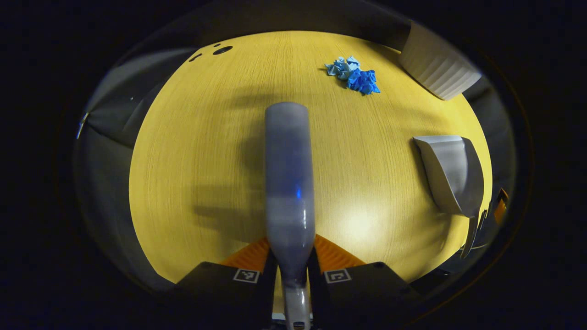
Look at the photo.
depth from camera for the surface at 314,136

15.9 cm

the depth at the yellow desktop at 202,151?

15.5 cm

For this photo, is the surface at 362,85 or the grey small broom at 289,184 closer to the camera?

The grey small broom at 289,184

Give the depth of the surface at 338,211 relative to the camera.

14.1 cm

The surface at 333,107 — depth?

16.6 cm

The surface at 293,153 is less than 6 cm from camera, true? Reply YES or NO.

NO

